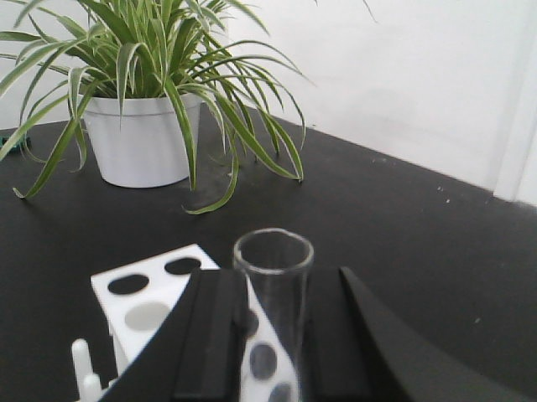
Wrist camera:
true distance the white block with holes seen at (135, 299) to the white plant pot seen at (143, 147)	35.6cm
